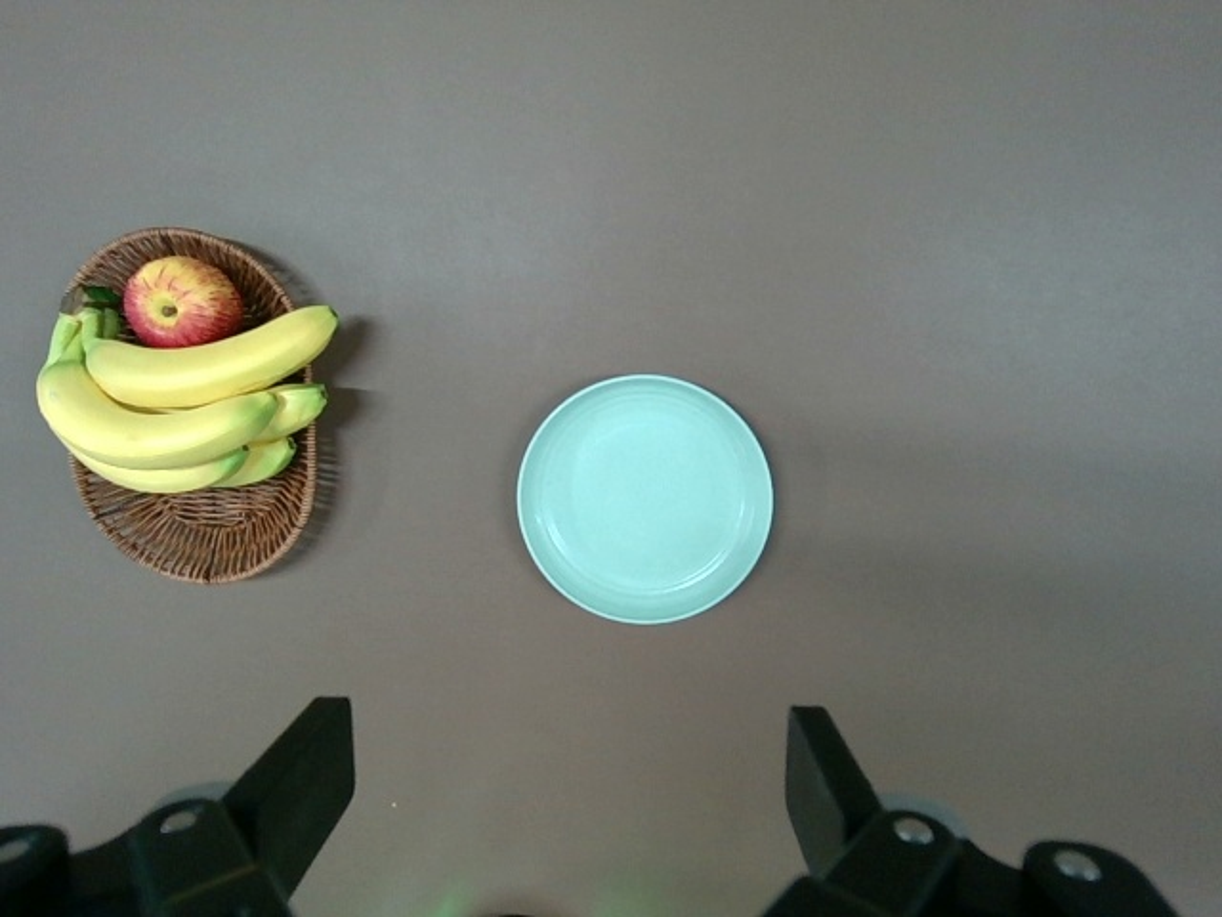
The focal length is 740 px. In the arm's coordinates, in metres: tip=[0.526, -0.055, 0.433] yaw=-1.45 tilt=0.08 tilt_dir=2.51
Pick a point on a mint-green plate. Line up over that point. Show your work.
Mint-green plate: at (642, 482)
Going straight down, the gripper lands at: (634, 464)
Offset right in the picture ≈ 0.006 m
Offset up in the picture ≈ -0.014 m
Picture right, in the arm's axes = (cos(yaw), sin(yaw)) = (cos(-1.45), sin(-1.45)) = (0.121, -0.993)
Picture up, in the arm's axes = (-sin(yaw), cos(yaw)) = (0.993, 0.121)
Move = offset right * picture right + offset up * picture up = 0.006 * (0.121, -0.993) + (-0.014) * (0.993, 0.121) = (-0.013, -0.008) m
Target = tip + move = (0.526, -0.055) + (-0.013, -0.008) = (0.513, -0.063) m
Distance to move = sqrt((-0.013)^2 + (-0.008)^2) = 0.015 m
Lined up before the move (within 0.02 m)? 0.015 < 0.02, so yes
